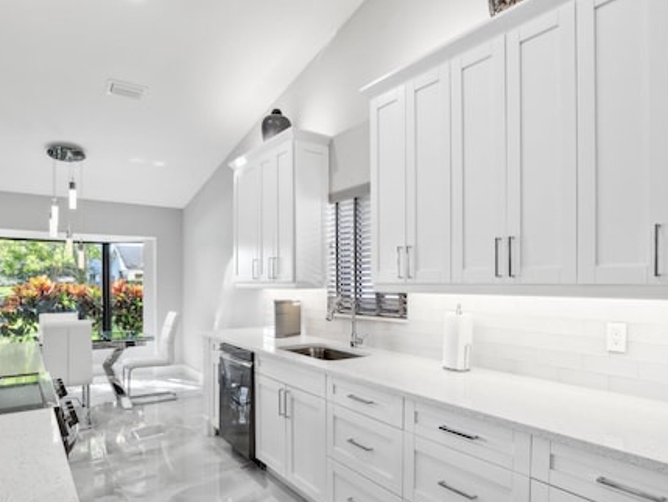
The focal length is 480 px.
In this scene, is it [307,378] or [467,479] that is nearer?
[467,479]

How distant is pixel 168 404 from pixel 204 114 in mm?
3067

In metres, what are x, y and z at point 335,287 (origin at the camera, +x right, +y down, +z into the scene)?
(0.02, 0.29, 3.73)

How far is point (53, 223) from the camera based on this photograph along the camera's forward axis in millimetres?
4524

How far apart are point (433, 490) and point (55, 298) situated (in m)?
6.72

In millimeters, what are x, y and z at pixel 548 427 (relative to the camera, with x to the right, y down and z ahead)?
(705, 579, 1481)

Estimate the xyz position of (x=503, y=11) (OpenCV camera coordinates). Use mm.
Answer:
(730, -1016, 2055)

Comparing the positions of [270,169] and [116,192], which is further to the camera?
[116,192]

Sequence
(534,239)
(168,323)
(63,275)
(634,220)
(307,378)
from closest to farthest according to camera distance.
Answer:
1. (634,220)
2. (534,239)
3. (307,378)
4. (168,323)
5. (63,275)

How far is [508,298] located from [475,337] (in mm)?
298

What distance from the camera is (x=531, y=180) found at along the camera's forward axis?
1.92m

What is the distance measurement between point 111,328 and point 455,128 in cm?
654

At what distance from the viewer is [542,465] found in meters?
1.50

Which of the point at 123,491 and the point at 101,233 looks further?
the point at 101,233

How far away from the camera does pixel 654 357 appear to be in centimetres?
179

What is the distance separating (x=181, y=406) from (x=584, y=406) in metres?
4.38

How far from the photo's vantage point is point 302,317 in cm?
411

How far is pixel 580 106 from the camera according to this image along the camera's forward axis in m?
1.75

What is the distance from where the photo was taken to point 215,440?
401 cm

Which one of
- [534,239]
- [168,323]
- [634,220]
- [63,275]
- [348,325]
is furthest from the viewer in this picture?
[63,275]

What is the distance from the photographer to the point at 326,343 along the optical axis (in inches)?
139

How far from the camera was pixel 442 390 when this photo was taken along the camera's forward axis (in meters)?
2.02

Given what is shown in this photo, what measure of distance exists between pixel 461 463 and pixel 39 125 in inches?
195
